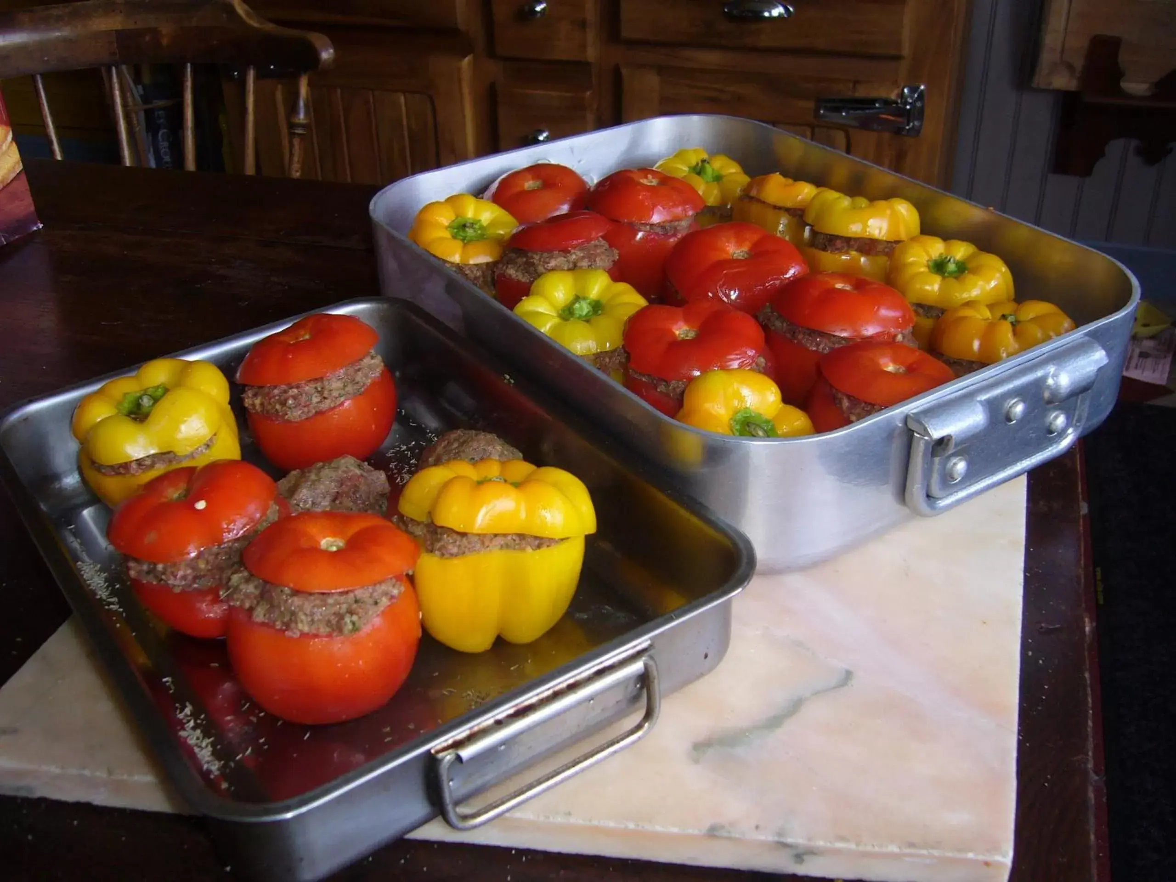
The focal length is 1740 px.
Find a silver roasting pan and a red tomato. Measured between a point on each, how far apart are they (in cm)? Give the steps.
Silver roasting pan: at (853, 456), depth ≈ 80.4 cm
Red tomato: at (325, 664), depth ≈ 73.6 cm
Gap across the image ≈ 24.9 cm
Depth gap = 80.4 - 73.6 = 6.8 cm
Total distance = √(gap across the image² + depth gap²) = √(24.9² + 6.8²) = 25.8 cm
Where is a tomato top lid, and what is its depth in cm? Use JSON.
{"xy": [330, 551], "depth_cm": 74.8}
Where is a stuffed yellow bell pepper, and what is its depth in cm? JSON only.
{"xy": [495, 549], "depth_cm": 79.1}
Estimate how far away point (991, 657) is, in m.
0.805
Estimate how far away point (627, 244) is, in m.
1.059
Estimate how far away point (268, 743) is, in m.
0.759
